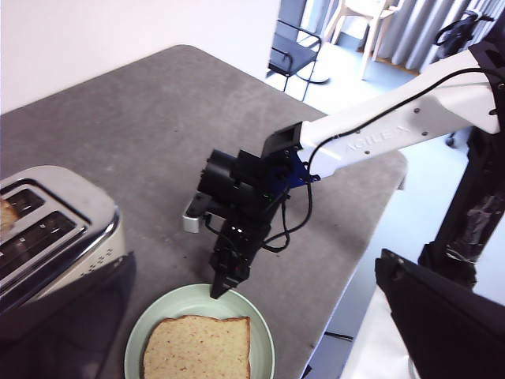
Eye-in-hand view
- Tell me the distance from the viewpoint to the toaster at pixel <67, 233>. I need it in centimeters. No need to be exact.
- 40 cm
- Tell me the distance from the viewpoint to the bread at pixel <188, 347>. I need it in centimeters. No need to be exact.
- 51 cm
- Should the hand be moved left or right to match up with the toaster at pixel <67, 233>?
- left
- Align with the bread at pixel <188, 347>: left or right?
- left
- For the gripper to line up with the bread at pixel <188, 347>, what vertical move in the gripper's own frame is needed (centimeters)? No need to be exact.
- 31 cm down
